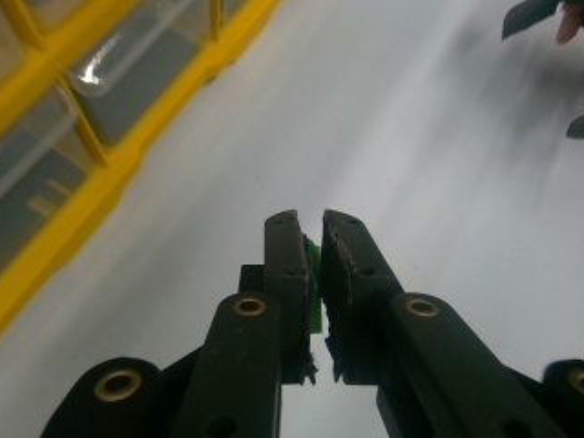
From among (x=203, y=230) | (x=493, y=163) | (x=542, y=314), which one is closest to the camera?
(x=203, y=230)

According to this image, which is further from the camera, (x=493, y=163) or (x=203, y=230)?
(x=493, y=163)

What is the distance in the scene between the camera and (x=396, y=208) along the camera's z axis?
0.971 ft

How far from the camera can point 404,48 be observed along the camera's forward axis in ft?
1.152

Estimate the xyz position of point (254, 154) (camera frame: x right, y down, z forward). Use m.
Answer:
(-0.028, -0.048, 0.291)

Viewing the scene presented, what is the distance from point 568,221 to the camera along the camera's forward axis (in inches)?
12.52

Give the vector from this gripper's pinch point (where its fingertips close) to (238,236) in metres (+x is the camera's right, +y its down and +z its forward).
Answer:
(-0.042, 0.004, 0.153)

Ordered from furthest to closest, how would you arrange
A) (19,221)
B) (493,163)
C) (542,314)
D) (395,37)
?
(395,37), (493,163), (542,314), (19,221)

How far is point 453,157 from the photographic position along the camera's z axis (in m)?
0.320

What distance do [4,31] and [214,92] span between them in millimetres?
181

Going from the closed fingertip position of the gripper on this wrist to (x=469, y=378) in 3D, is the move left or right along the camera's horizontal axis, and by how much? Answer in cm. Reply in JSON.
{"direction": "right", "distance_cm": 2.0}

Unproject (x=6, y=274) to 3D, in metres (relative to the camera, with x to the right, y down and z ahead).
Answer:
(-0.154, 0.030, 0.206)

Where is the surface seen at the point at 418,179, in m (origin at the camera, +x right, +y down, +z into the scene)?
(0.097, -0.030, 0.308)

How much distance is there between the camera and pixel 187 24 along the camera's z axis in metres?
0.239

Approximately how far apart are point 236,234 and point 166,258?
4.8 centimetres

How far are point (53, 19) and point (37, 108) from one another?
3.5 cm

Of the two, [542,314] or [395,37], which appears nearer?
[542,314]

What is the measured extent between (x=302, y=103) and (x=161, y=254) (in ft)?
0.523

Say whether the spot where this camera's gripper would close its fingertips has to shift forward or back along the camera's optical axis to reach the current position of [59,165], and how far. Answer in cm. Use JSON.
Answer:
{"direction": "forward", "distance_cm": 8.5}

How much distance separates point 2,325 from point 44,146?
112mm

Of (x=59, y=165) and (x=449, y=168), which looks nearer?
(x=59, y=165)

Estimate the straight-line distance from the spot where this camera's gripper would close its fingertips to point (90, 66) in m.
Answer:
0.131

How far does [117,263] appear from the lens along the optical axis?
0.804 ft

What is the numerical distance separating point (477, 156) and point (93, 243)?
0.962ft

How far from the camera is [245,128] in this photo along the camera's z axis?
0.975ft

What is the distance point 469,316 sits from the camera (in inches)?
10.93

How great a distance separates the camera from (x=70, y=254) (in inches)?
9.16
